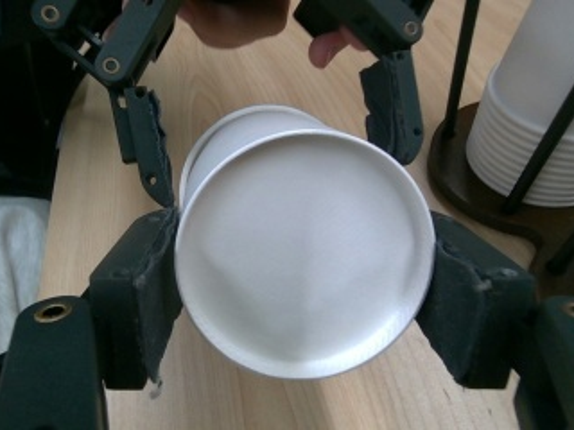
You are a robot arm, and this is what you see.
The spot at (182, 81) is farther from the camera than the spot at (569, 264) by 0.16 metres.
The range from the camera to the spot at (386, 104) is 0.15 metres.
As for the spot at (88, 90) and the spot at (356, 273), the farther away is the spot at (88, 90).
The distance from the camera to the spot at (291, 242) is 0.08 metres.
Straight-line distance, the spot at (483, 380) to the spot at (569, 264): 0.15 metres.
